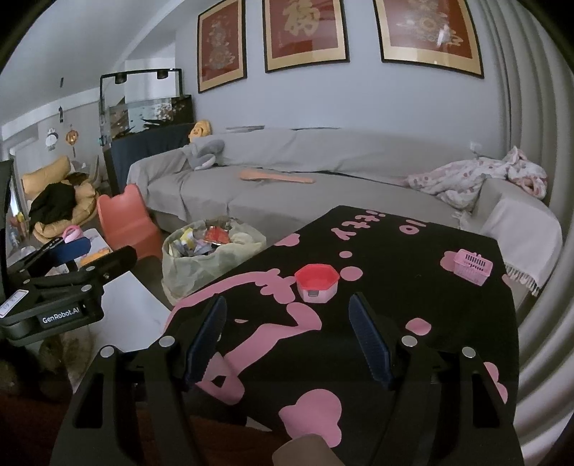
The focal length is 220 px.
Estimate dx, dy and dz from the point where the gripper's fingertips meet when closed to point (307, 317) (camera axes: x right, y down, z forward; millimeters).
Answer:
(27, 74, 175)

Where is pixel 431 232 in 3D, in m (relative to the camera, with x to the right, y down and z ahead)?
(0.376, -0.021, 0.496)

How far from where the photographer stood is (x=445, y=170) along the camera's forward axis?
86.5 cm

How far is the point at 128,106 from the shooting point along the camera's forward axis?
143.0cm

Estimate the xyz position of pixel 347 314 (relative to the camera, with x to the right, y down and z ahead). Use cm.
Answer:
(8.6, 10.7, 30.1)

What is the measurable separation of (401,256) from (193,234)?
1.655 feet

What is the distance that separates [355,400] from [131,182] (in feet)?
6.79

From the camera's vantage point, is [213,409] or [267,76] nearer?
[213,409]

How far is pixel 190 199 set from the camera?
3.791 feet

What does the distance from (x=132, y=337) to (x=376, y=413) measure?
476 mm

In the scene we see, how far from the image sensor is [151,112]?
5.489 feet

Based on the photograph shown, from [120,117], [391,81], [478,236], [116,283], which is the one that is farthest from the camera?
[120,117]

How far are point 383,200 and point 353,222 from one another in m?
0.34

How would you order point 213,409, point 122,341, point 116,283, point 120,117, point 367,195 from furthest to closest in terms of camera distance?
point 120,117 → point 367,195 → point 116,283 → point 122,341 → point 213,409

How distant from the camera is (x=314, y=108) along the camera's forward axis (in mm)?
1389

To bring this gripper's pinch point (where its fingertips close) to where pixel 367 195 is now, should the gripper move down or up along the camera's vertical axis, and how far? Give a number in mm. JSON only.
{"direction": "up", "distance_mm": 228}

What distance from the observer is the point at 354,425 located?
0.16 metres

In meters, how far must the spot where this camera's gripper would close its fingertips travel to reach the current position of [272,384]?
0.15

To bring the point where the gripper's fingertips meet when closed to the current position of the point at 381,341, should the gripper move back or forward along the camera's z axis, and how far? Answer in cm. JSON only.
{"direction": "back", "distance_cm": 5.4}

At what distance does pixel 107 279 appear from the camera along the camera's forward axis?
11.2 cm

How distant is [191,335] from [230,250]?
396 millimetres

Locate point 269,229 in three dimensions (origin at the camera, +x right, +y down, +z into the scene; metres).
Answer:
(-0.076, -0.047, 0.905)

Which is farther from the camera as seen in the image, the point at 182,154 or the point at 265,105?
the point at 182,154

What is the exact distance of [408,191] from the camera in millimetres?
953

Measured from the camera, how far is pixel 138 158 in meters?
1.59

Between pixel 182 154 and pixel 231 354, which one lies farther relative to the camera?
pixel 182 154

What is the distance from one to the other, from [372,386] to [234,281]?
0.30 metres
